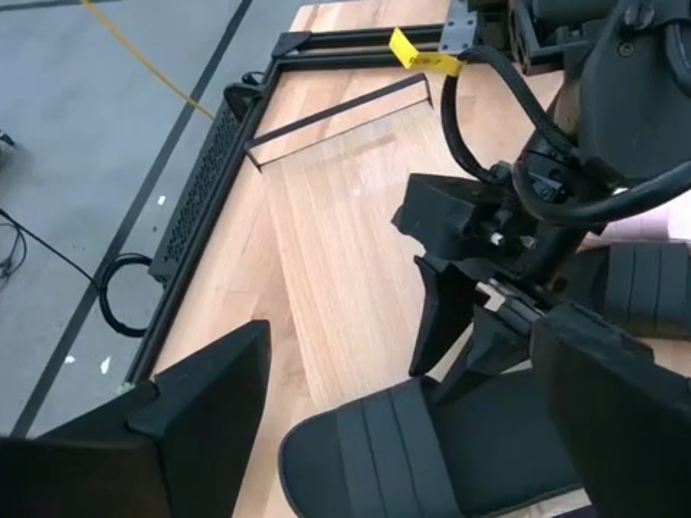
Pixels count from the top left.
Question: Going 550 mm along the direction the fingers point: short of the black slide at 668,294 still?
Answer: No.

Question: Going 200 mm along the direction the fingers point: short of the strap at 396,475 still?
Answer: No.

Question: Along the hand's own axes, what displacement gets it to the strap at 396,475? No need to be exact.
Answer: Right by 1 cm, down by 17 cm, forward by 13 cm.

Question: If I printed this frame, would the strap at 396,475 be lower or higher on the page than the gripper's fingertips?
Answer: Lower.

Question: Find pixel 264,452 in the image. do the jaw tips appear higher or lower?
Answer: Higher.

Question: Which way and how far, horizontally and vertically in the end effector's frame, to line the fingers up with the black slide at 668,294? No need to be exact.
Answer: Right by 27 cm, down by 12 cm.

